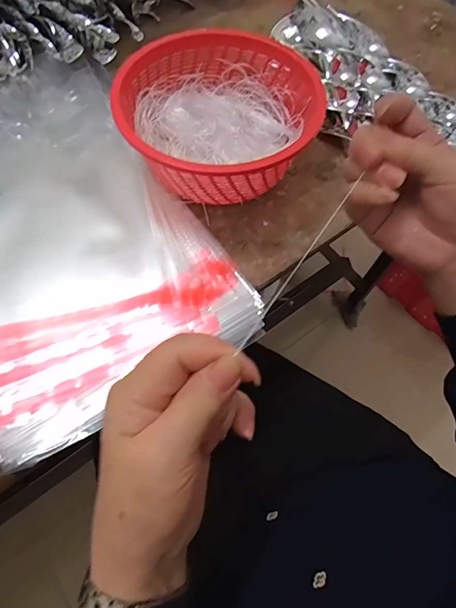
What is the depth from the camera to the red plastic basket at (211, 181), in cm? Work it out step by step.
Edge pixels: (110, 105), (326, 105)
Physical size parallel to the image plane: about 20.3 cm
Size in the image = 326 - 110 = 216 px
Focal length: about 390 px
Distance from the camera = focal length * physical size / size in the image = 390 * 20.3 / 216 = 36.7 cm
